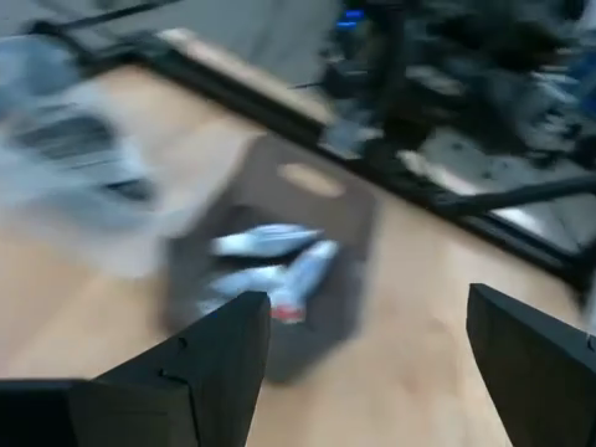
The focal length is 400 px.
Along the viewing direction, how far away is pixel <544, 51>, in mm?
Approx. 315 mm.
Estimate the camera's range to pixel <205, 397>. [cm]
Approx. 6.6 cm.
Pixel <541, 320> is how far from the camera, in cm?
Approx. 7.8 cm.
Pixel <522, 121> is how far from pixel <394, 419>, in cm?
Approx. 25.6 cm.
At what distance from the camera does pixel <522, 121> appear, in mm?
Approx. 300 mm.
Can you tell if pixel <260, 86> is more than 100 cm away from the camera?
No.
